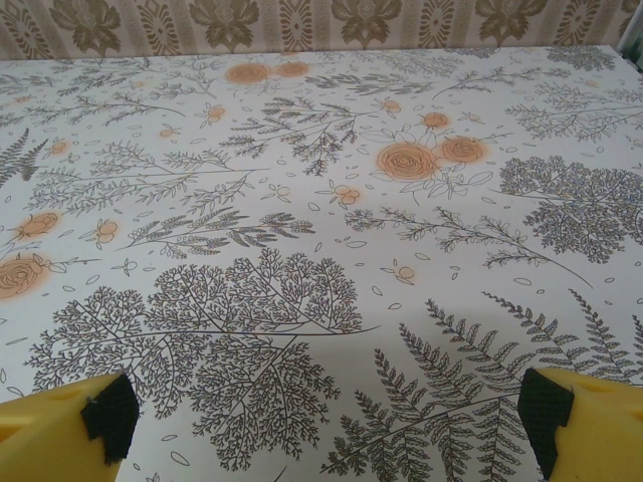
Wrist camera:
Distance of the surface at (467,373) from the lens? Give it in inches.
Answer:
6.7 in
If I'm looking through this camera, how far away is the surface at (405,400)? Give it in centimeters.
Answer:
16.4 cm
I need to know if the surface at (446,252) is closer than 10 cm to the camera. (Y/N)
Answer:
N
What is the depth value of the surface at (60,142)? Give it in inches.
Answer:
11.6 in
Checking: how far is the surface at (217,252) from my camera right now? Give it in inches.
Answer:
8.6 in
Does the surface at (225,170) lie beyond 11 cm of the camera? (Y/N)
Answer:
Y
